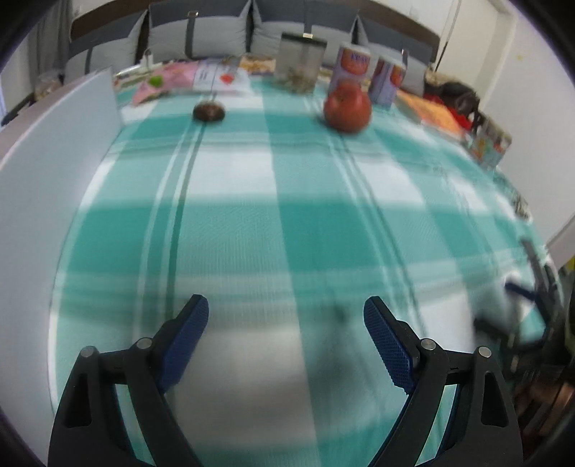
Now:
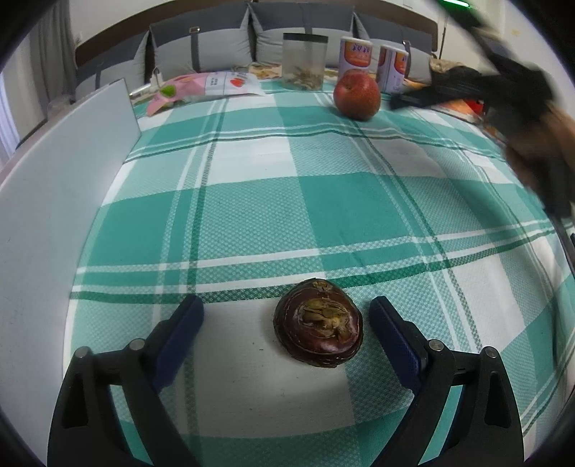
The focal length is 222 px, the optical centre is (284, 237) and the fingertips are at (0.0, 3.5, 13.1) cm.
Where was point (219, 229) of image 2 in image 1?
[197, 245]
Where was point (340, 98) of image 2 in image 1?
[329, 111]
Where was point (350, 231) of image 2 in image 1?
[322, 257]
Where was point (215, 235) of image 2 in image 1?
[192, 250]
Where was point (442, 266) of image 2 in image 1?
[407, 297]
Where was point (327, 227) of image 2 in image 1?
[300, 250]
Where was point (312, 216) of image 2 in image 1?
[287, 238]
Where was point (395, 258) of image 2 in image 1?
[362, 286]
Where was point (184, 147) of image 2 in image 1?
[167, 147]
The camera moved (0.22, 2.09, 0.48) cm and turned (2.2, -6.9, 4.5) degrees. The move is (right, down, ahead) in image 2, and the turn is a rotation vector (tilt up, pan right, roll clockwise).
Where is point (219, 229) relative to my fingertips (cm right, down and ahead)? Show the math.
Same point in image 1: (197, 245)
Lens distortion: small
Corrected for the turn = (197, 245) rotated by (-2.2, 6.9, -4.5) degrees = (228, 259)
Parallax in y = 259 - 229 = 30 px
Pixels from centre = 259 - 237 = 22 px
Depth = (focal length · move down - pixels from centre · move ahead) / parallax = (222 · 2.09 - 22 · 0.48) / 30 = (463.98 - 10.56) / 30 = 453.42 / 30 = 15.1 cm
Right of the camera = (x - centre x) · depth / focal length = (219 - 284) · 15.1 / 222 = -4.4 cm
Down from the camera = (y - centre y) · depth / focal length = (229 - 237) · 15.1 / 222 = -0.5 cm
From the fingertips = (right, down, depth) - fingertips = (-4.4, -0.5, 15.1) - (0.0, 3.5, 13.1) = (-4.4, -4.0, 2.0) cm
Is that point where the fingertips would close? no
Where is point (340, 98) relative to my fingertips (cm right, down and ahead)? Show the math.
Same point in image 1: (329, 111)
Lens distortion: too large to triangulate
Depth ≈ 24.4 cm
Right of the camera ≈ 7.3 cm
Down from the camera ≈ -18.2 cm
From the fingertips = (right, down, depth) - fingertips = (7.3, -18.2, 24.4) - (0.0, 3.5, 13.1) = (7.3, -21.7, 11.3) cm
Is that point where the fingertips would close? no
